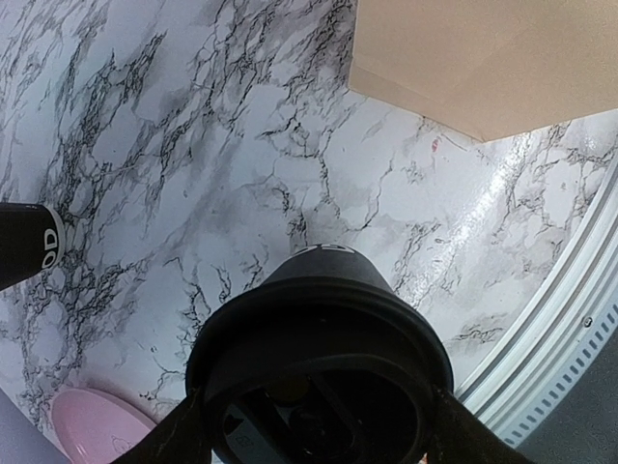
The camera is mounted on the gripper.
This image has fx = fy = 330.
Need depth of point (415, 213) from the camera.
Roughly 227 millimeters
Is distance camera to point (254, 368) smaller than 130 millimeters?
Yes
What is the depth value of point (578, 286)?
Roughly 225 millimeters
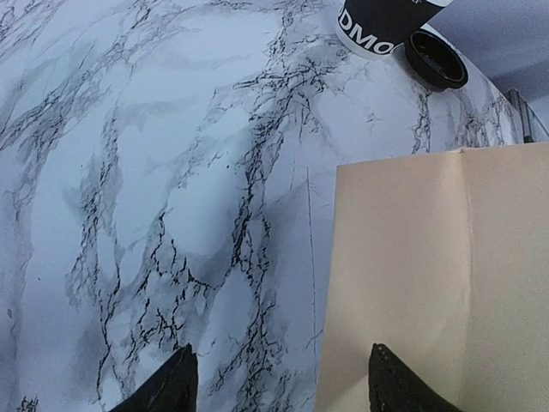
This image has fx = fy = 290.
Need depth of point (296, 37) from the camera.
Roughly 231 millimeters
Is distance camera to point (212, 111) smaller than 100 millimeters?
No
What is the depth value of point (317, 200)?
Roughly 196 millimeters
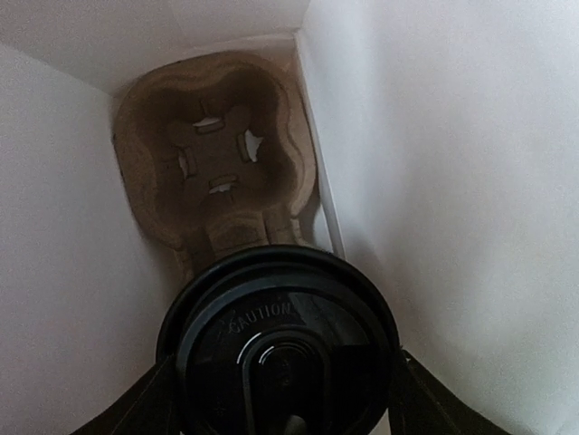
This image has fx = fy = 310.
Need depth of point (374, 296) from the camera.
Roughly 96 millimeters
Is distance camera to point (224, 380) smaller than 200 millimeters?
Yes
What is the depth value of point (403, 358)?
Roughly 85 millimeters
